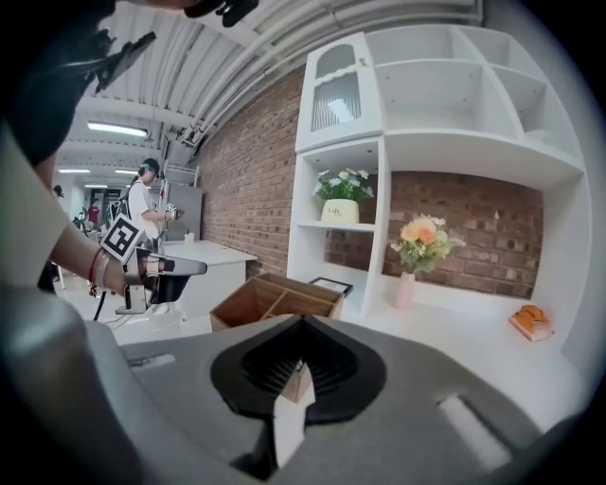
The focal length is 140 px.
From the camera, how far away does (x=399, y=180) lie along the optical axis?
52.6cm

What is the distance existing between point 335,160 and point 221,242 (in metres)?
1.598

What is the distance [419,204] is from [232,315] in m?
0.734

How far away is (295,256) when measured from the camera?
1.671ft

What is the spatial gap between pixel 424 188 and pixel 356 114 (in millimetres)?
406

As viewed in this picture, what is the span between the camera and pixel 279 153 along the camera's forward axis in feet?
3.130

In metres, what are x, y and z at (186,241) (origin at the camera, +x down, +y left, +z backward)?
(-0.022, 1.407, -1.417)

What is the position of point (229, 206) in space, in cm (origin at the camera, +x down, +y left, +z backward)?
(-38.7, 80.3, -141.1)

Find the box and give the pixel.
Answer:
(275, 301)

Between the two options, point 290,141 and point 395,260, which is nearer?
point 395,260

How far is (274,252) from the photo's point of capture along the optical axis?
1.015 m

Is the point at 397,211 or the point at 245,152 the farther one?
the point at 245,152

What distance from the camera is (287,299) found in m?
0.258

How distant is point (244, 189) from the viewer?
122.6 centimetres

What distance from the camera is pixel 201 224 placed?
81.63 inches

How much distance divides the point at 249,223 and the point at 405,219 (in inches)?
44.13

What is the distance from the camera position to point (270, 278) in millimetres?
341
